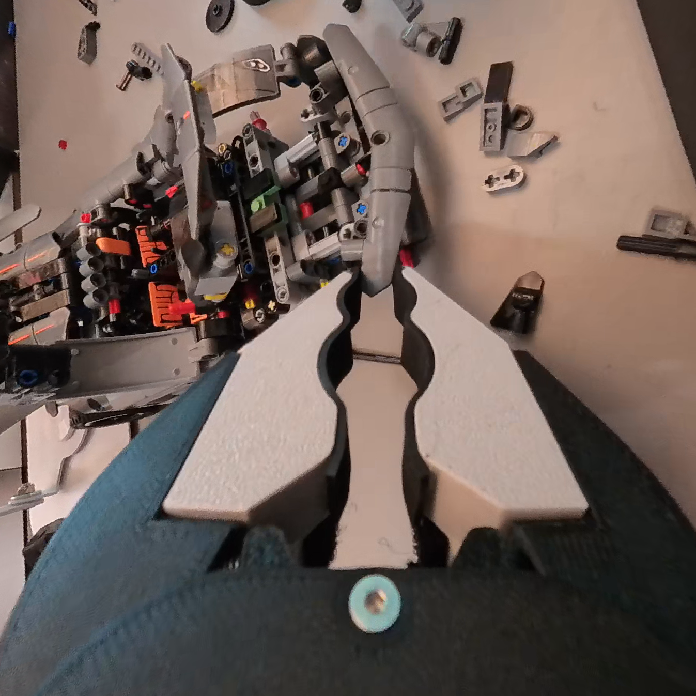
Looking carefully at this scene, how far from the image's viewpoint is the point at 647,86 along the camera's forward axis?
0.119 metres

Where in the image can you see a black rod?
(664, 247)

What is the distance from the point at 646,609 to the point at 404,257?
0.134m

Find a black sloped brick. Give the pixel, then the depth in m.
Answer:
(519, 302), 0.139 m

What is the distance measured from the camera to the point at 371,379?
185 mm

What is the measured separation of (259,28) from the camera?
22.4cm

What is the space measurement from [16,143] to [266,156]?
404mm

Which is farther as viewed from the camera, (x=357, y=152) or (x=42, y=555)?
(x=357, y=152)

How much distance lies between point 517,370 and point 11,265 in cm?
24.5

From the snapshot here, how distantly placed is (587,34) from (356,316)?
0.126 metres

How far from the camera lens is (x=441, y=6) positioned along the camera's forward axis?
0.159 m

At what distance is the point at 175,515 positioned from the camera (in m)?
0.067

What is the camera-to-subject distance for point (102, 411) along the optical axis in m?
0.237

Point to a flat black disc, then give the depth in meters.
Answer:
(219, 11), 0.240 meters

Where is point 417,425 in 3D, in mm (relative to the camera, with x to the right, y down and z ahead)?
(13, 14, 77)

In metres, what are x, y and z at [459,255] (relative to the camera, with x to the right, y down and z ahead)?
(0.045, -0.037, 0.158)

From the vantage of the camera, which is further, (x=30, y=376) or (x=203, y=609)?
(x=30, y=376)

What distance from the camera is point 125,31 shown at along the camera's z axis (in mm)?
310

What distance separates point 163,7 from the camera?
0.280m

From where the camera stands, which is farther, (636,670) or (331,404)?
(331,404)
